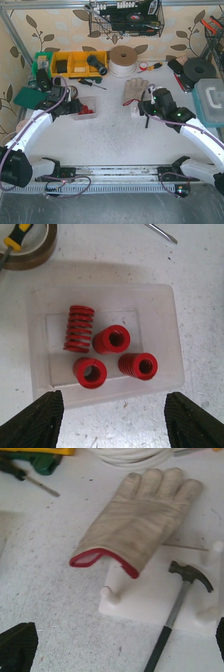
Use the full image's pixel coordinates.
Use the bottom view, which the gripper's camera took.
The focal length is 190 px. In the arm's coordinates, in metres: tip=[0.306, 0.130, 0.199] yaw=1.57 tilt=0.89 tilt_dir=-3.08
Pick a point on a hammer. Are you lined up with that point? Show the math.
Hammer: at (190, 574)
Going straight down, the gripper lands at: (136, 641)
Gap right in the picture ≈ 0.077 m
Gap up in the picture ≈ 0.083 m
Picture right, in the arm's axes = (cos(yaw), sin(yaw)) = (cos(1.57), sin(1.57)) = (0.001, 1.000)
Picture up, in the arm's axes = (-sin(yaw), cos(yaw)) = (-1.000, 0.001)
Move = gap right × picture right + gap up × picture up = 0.077 × (0.001, 1.000) + 0.083 × (-1.000, 0.001) = (-0.083, 0.077) m
Goal = tip + move = (0.306, 0.130) + (-0.083, 0.077) = (0.223, 0.207) m
Distance to move = √((-0.083)² + 0.077²) = 0.113 m
Lined up (within 0.02 m)? 0.113 ≥ 0.02, so no
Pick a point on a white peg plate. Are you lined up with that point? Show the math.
White peg plate: at (137, 598)
Going straight down, the gripper lands at: (136, 641)
Gap right in the picture ≈ 0.004 m
Gap up in the picture ≈ 0.056 m
Picture right, in the arm's axes = (cos(yaw), sin(yaw)) = (cos(1.57), sin(1.57)) = (0.001, 1.000)
Picture up, in the arm's axes = (-sin(yaw), cos(yaw)) = (-1.000, 0.001)
Move = gap right × picture right + gap up × picture up = 0.004 × (0.001, 1.000) + 0.056 × (-1.000, 0.001) = (-0.056, 0.004) m
Goal = tip + move = (0.306, 0.130) + (-0.056, 0.004) = (0.250, 0.134) m
Distance to move = √((-0.056)² + 0.004²) = 0.056 m
Lined up (within 0.02 m)? 0.056 ≥ 0.02, so no
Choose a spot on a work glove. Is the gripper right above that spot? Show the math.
Work glove: at (137, 518)
Going straight down, the gripper lands at: (136, 641)
Gap right in the picture ≈ 0.009 m
Gap up in the picture ≈ 0.146 m
Picture right, in the arm's axes = (cos(yaw), sin(yaw)) = (cos(1.57), sin(1.57)) = (0.001, 1.000)
Picture up, in the arm's axes = (-sin(yaw), cos(yaw)) = (-1.000, 0.001)
Move = gap right × picture right + gap up × picture up = 0.009 × (0.001, 1.000) + 0.146 × (-1.000, 0.001) = (-0.146, 0.009) m
Goal = tip + move = (0.306, 0.130) + (-0.146, 0.009) = (0.160, 0.139) m
Distance to move = √((-0.146)² + 0.009²) = 0.146 m
Lined up (within 0.02 m)? 0.146 ≥ 0.02, so no
